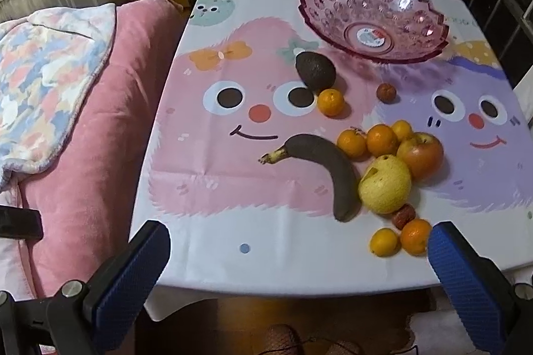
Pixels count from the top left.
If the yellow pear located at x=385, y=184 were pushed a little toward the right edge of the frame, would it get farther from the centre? yes
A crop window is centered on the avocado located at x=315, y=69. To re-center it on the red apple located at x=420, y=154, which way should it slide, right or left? right
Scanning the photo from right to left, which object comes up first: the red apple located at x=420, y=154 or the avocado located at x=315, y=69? the red apple
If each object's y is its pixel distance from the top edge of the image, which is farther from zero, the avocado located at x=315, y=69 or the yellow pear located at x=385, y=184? the yellow pear
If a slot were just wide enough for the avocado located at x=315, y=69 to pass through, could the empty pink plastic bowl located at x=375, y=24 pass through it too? no
